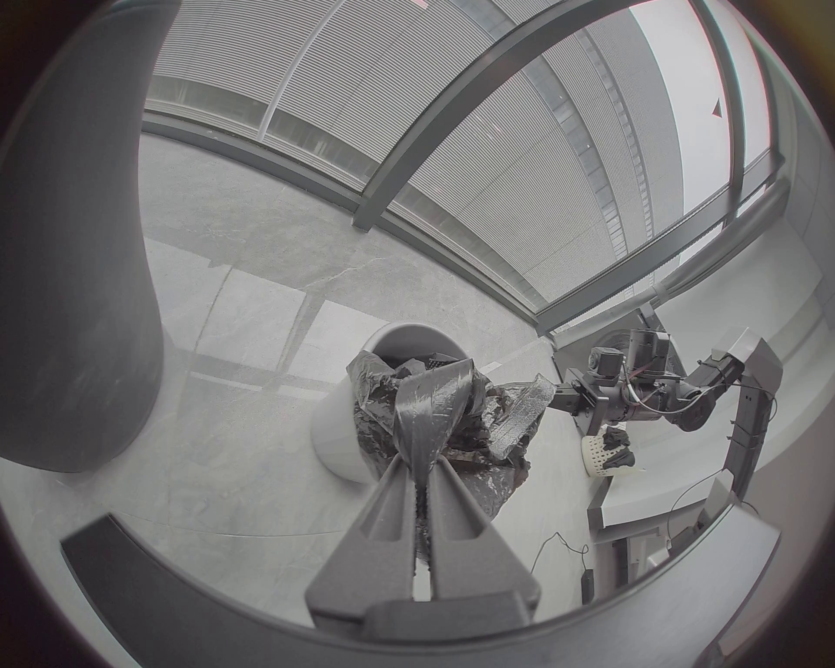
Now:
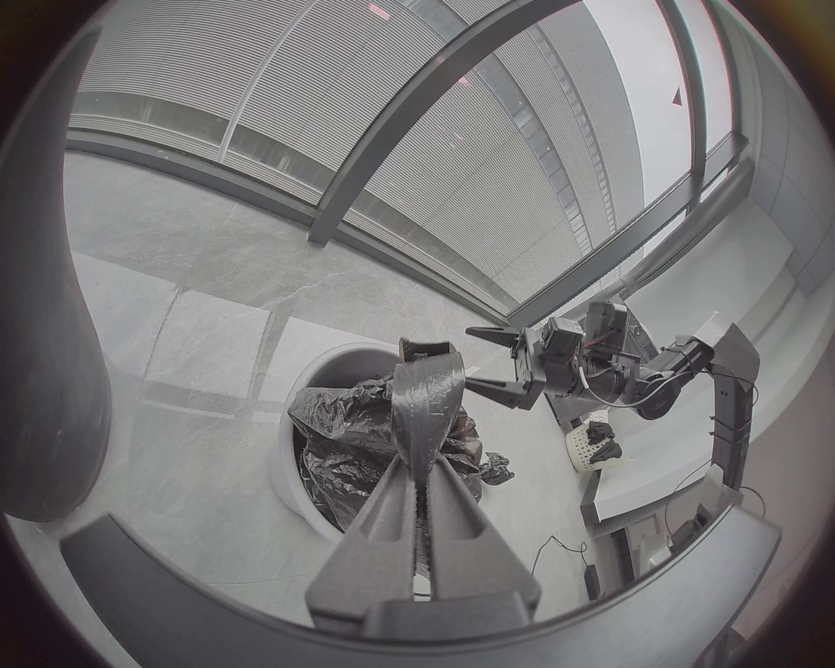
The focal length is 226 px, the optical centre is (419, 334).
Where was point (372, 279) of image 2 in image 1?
[411, 267]
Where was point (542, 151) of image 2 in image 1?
[582, 153]
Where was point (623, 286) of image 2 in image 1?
[655, 295]
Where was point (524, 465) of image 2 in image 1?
[539, 461]
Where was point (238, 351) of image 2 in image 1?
[288, 322]
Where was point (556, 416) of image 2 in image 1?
[574, 418]
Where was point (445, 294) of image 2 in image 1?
[477, 286]
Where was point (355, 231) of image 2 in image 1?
[397, 219]
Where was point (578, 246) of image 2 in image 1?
[613, 249]
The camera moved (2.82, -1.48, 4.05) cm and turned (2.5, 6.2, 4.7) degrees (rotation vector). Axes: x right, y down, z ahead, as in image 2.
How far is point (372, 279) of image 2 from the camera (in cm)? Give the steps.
Match in image 1: (411, 267)
Lens distortion: small
Corrected for the turn = (411, 267) rotated by (-2.5, -6.2, -4.7) degrees = (382, 279)
Parallax in x = 382 - 372 = 10 px
Pixels from centre = 382 - 419 = -37 px
Depth = (focal length × move right - pixels from centre × move ahead) / parallax = (226 × 2.82 - (-37) × 4.05) / 10 = (637.32 - (-149.85)) / 10 = 787.17 / 10 = 78.7 cm
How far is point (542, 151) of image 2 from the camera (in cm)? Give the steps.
Match in image 1: (582, 153)
Lens distortion: too large to triangulate
Estimated depth ≈ 65.8 cm
